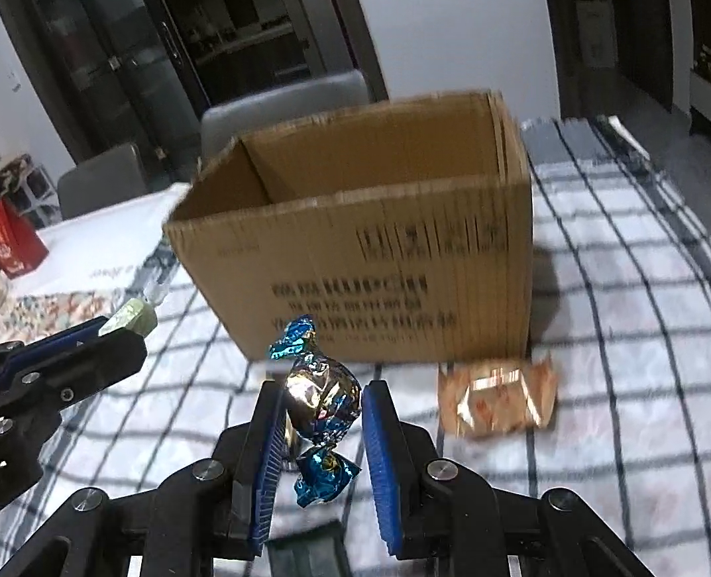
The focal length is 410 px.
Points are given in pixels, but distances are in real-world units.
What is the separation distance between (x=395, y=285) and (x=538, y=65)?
1.275 meters

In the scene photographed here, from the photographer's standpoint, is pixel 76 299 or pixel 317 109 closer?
pixel 76 299

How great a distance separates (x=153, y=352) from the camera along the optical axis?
39.9cm

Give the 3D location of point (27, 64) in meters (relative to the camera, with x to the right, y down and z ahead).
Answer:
(-1.551, -1.086, 1.259)

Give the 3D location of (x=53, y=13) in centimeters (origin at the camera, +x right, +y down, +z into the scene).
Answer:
(-136.8, -128.5, 116.9)

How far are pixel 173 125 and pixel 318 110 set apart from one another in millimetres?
1267

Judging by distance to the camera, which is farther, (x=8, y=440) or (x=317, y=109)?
(x=317, y=109)

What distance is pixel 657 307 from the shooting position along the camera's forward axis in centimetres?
27.2

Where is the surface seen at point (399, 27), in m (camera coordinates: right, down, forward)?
(0.157, -0.830, 1.110)

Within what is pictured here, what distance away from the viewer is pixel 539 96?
1187 mm

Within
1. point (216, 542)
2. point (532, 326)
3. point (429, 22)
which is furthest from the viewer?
point (429, 22)

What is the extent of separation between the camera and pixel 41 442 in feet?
0.278

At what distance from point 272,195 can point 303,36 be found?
53.42 inches

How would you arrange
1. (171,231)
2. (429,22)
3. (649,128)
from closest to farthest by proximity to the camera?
(171,231) < (429,22) < (649,128)

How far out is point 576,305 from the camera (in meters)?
0.302

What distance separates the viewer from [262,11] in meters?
3.053

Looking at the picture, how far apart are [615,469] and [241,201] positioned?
1.191 feet

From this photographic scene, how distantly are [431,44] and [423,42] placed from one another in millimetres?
27

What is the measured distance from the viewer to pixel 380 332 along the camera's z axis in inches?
11.14

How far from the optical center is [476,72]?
117.5cm

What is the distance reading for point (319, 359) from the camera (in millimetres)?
129

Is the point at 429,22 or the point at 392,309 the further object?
the point at 429,22

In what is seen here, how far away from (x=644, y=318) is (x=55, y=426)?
37.1 cm
